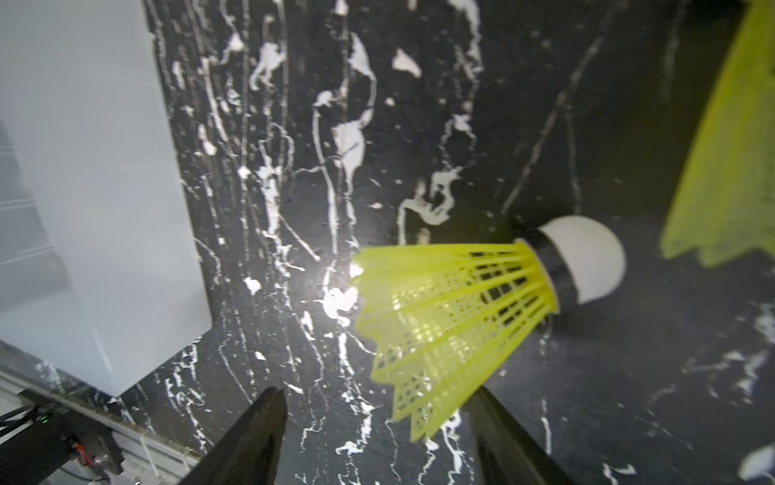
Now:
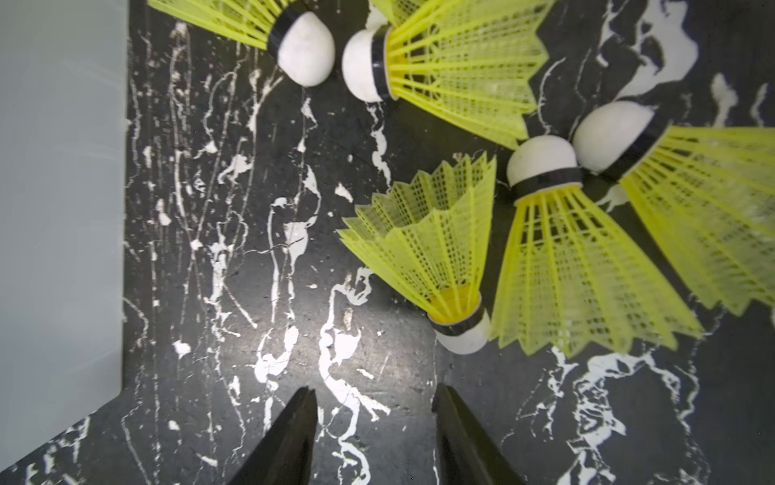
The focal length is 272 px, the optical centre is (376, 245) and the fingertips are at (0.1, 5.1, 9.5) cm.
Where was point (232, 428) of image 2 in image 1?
[310, 361]
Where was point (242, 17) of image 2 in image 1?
out of view
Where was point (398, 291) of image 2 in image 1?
[492, 200]
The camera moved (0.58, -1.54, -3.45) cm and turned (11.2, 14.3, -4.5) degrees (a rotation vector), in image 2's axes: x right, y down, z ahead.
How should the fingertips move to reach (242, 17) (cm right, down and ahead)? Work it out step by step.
Same point in image 1: out of view, so can't triangulate
Depth by eye ≈ 11.3 cm
Right of the camera ≈ -5.6 cm
Down from the camera ≈ -8.9 cm
Offset = (right, down, depth) − fingertips = (-5.6, -8.9, 11.3) − (0.1, 5.1, 9.5) = (-5.7, -14.0, 1.8) cm
Between the fingers? no
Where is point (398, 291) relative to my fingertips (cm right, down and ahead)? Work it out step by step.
Same point in image 1: (492, 200)
Lens distortion: small, but non-square pixels can throw off triangulation
Depth by eye ≈ 14.5 cm
Right of the camera ≈ 1.2 cm
Down from the camera ≈ 2.3 cm
Offset = (right, down, depth) − fingertips = (1.2, 2.3, 14.5) − (0.1, 5.1, 9.5) = (1.1, -2.8, 5.0) cm
Between the fingers? no
